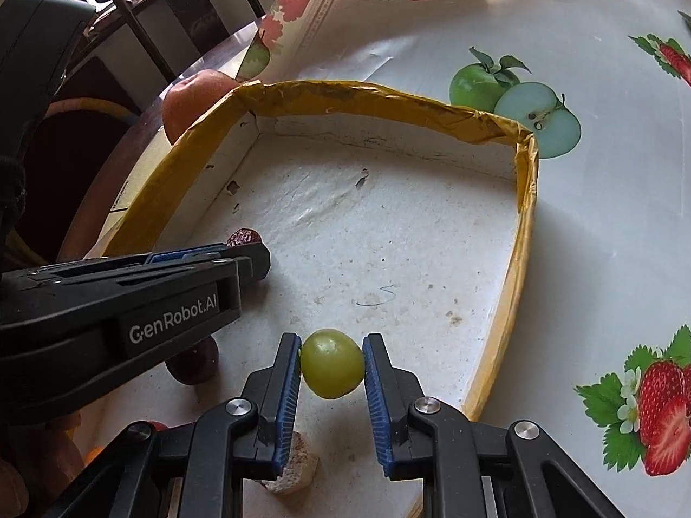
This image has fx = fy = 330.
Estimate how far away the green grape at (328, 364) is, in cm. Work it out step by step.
Actual size ≈ 2.3 cm
Opposite edges: (308, 386), (353, 340)
Apparent size = √((353 − 308)² + (386 − 340)²) = 64 px
Distance = focal length × actual size ÷ apparent size = 330 × 2.3 ÷ 64 = 11.9 cm
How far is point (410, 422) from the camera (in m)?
0.074
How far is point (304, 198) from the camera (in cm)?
19.0
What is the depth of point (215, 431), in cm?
6.7
